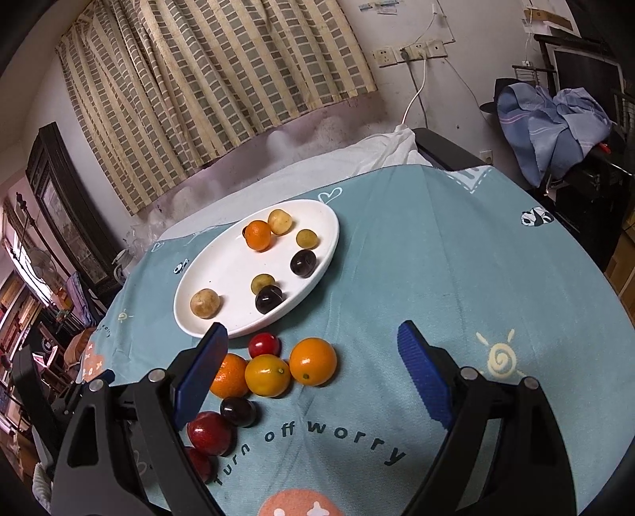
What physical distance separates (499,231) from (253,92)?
40.87 inches

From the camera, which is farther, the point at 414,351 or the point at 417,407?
the point at 417,407

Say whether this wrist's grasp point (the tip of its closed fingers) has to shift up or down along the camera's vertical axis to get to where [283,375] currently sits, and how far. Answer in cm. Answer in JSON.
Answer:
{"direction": "down", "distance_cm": 5.6}

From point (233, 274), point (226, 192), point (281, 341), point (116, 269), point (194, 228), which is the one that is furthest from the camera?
point (226, 192)

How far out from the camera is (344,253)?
0.277 m

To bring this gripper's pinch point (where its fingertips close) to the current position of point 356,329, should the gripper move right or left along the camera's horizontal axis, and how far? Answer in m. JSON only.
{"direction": "right", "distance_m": 0.035}

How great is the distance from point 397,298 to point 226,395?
0.565 feet

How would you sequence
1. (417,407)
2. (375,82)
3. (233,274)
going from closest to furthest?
(417,407), (233,274), (375,82)

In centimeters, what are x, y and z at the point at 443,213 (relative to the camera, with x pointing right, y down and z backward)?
(14.1, -5.0, -23.6)

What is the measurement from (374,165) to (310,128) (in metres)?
0.722

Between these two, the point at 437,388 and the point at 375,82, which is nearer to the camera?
the point at 437,388

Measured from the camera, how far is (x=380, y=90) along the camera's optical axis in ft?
2.744

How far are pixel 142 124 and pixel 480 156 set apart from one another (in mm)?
1738

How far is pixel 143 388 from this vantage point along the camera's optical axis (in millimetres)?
57

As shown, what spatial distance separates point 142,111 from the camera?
2.501 feet

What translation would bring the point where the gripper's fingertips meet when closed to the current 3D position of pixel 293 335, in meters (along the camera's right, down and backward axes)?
(-0.021, 0.037, -0.101)

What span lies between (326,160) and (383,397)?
20.26 inches

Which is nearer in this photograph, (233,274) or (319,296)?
(319,296)

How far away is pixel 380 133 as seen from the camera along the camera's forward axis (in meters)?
0.962

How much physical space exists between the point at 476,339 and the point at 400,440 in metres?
0.083

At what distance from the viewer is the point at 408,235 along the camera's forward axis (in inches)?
9.34

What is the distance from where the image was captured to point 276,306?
243 millimetres

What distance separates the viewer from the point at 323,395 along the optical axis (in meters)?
0.170

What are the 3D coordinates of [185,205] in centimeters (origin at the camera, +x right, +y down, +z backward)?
(-71.9, -30.5, -120.9)

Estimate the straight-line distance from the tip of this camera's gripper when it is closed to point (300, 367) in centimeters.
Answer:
6.2

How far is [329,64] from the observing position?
701 millimetres

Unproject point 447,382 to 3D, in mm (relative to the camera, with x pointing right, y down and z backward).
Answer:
(44, 41, -65)
